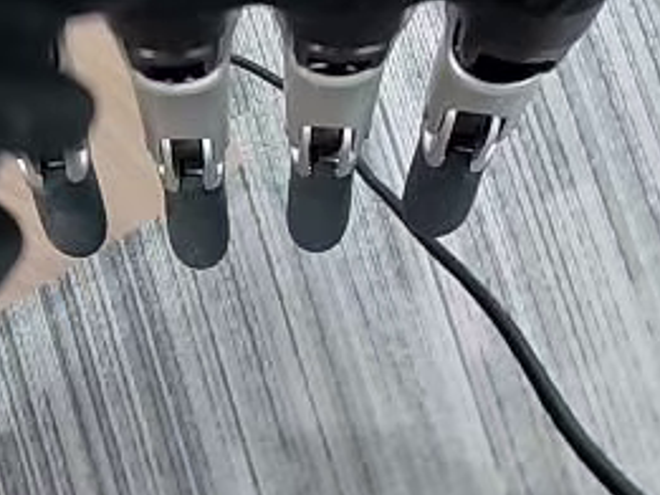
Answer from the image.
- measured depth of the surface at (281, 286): 63.9 centimeters
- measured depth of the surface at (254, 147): 66.5 centimeters
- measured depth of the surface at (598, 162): 65.0 centimeters
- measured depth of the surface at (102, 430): 61.8 centimeters
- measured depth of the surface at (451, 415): 61.0 centimeters
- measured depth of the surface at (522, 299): 62.8 centimeters
